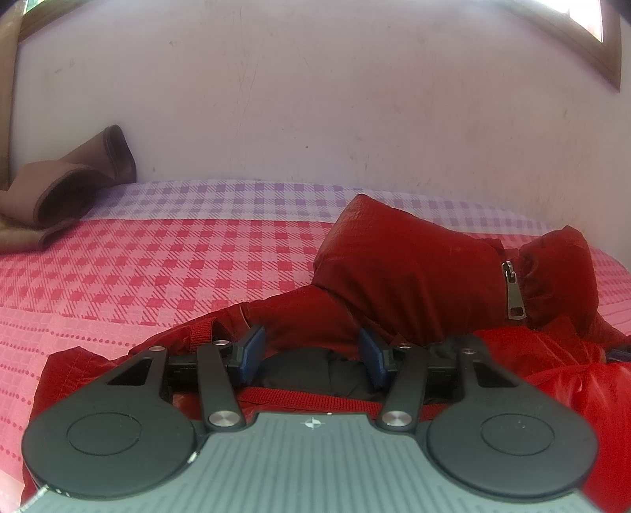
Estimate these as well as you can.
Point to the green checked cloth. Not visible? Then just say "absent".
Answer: absent
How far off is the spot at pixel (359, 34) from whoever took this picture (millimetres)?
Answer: The distance between the lens and the spot at pixel (359, 34) is 282 millimetres.
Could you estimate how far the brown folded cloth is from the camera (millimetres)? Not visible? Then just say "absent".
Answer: In this image, the depth of the brown folded cloth is roughly 275 millimetres.
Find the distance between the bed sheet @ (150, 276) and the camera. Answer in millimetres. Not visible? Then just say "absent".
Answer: The z-distance from the camera to the bed sheet @ (150, 276) is 228 millimetres.
